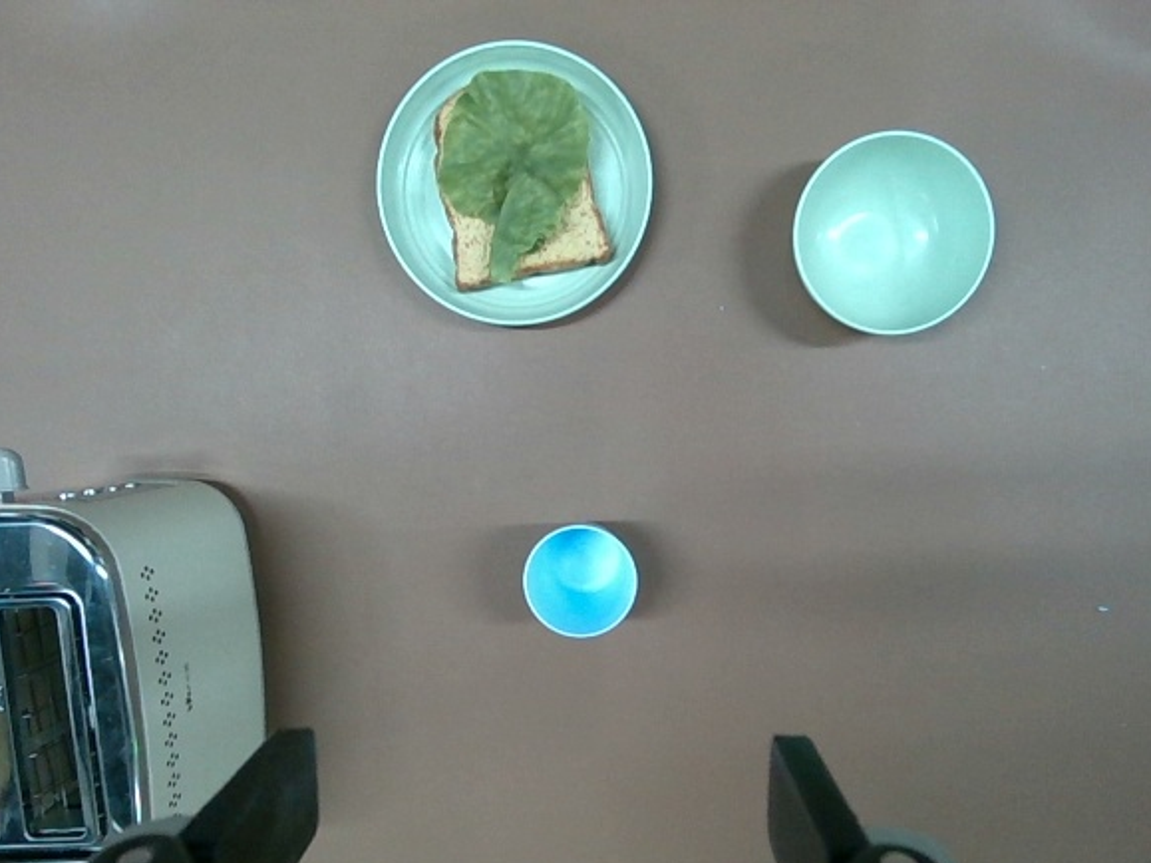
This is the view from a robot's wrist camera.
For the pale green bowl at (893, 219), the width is 13.3cm.
